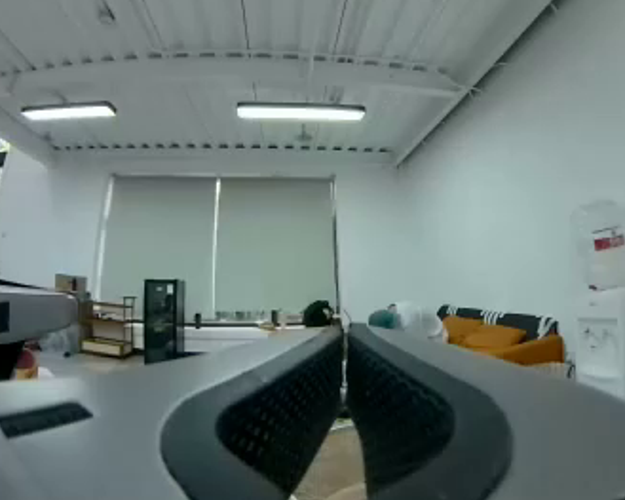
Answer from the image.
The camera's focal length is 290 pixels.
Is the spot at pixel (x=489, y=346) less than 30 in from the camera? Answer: no
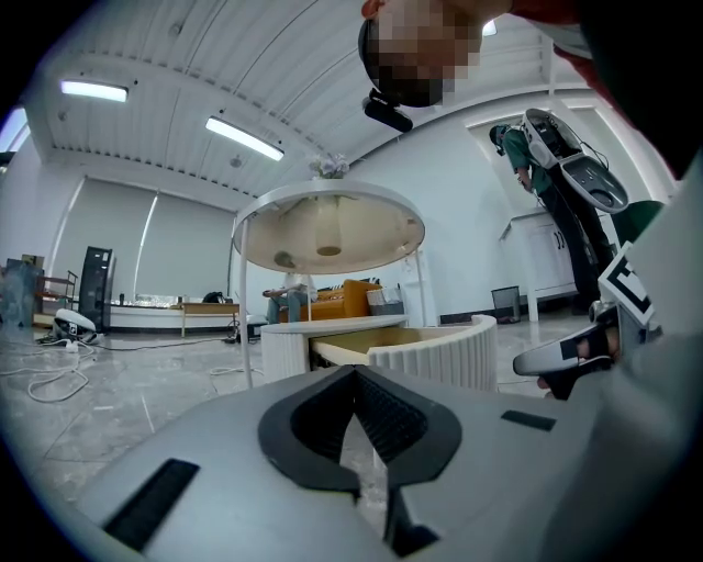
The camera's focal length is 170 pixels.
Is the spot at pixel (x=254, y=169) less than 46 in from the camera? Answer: no
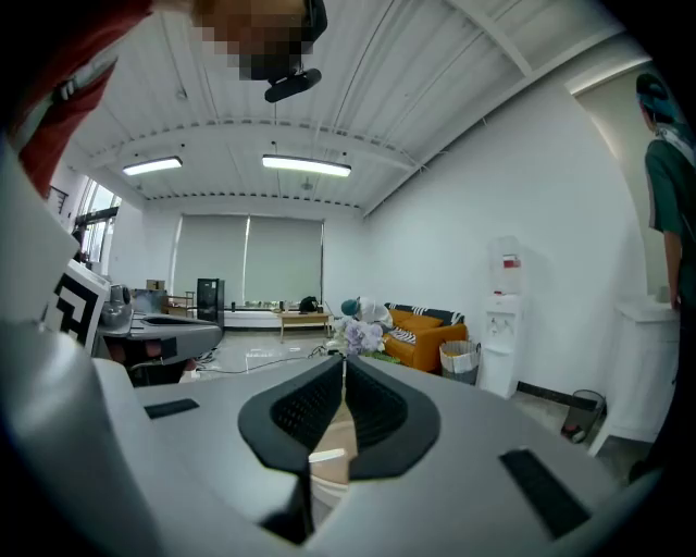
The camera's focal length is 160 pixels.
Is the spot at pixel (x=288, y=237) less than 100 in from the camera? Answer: no
